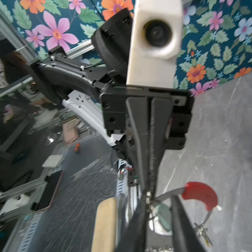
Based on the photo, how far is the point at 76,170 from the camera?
2.453 ft

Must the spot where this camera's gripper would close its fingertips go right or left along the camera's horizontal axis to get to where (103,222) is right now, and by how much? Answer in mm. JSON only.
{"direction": "left", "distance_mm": 78}

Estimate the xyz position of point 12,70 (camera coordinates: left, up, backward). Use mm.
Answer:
(526, 254, -824)

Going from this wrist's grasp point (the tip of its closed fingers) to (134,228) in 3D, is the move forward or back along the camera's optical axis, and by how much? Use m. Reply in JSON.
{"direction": "back", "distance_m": 0.027}

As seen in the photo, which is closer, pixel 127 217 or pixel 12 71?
pixel 127 217

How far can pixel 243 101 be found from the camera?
0.51 meters

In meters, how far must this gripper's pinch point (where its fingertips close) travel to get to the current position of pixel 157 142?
0.04

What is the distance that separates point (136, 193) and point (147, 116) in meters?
0.43

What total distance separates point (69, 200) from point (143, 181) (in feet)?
2.09

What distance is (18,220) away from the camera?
728 millimetres

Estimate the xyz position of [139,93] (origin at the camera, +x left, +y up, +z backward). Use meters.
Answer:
(-0.016, 0.032, -0.146)

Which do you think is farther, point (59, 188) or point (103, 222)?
point (59, 188)

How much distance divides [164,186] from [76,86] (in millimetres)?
380

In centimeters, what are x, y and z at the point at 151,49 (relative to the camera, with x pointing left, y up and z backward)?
(-2.3, 6.3, -12.0)

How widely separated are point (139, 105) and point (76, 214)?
574 mm

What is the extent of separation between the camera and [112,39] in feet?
0.66

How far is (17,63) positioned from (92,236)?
79.4cm

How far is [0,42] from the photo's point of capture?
2.483 feet

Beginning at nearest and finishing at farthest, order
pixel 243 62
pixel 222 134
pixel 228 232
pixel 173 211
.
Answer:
pixel 173 211, pixel 228 232, pixel 222 134, pixel 243 62

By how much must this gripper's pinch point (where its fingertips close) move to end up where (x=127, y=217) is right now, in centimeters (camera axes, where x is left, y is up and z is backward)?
(1.0, -21.9, -36.6)

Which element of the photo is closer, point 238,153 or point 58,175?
point 238,153

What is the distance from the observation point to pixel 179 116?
0.16 metres

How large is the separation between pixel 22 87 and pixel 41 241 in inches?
26.20

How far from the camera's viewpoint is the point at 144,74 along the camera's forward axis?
0.14 m

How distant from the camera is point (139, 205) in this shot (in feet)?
0.27

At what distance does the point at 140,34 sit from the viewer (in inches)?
4.48

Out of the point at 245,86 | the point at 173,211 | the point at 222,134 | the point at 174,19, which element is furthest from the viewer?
the point at 245,86
